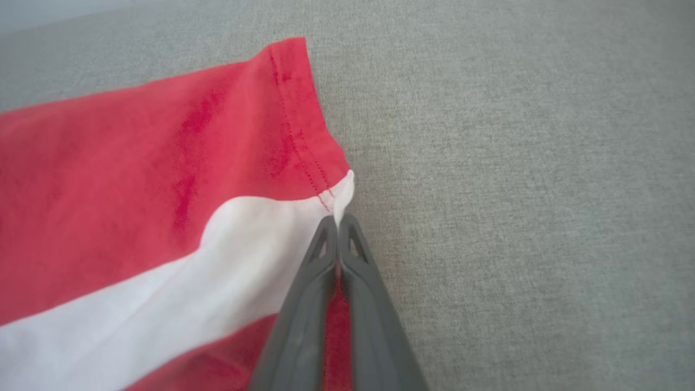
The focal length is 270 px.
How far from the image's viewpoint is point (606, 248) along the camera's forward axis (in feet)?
0.37

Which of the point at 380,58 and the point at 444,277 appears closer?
the point at 444,277

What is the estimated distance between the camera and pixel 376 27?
0.17 m

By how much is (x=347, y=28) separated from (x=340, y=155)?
3.97 inches

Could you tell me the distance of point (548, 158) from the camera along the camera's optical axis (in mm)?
129

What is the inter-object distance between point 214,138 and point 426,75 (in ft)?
0.41

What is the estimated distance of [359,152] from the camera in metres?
0.14

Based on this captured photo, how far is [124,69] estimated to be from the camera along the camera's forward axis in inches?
6.89

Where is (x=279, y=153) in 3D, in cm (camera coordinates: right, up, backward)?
(-3.6, 3.3, -13.8)

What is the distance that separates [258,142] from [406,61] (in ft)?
0.33

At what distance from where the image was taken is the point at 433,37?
0.540 ft

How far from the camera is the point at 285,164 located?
0.449 feet

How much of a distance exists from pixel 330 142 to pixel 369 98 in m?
0.04

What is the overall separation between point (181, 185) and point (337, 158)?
8.3 cm

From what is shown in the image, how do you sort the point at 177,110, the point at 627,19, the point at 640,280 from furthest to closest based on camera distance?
the point at 627,19, the point at 177,110, the point at 640,280

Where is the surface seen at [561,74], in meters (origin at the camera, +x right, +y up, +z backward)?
(0.124, 0.083, -0.149)

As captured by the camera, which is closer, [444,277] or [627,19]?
[444,277]

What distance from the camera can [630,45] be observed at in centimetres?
15.9

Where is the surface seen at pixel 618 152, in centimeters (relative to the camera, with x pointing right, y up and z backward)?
(13.9, 3.3, -13.0)

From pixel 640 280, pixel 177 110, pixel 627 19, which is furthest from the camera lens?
pixel 627 19

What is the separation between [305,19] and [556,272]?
0.21m

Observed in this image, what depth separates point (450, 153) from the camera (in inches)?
5.21

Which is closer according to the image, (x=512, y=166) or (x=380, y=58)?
(x=512, y=166)
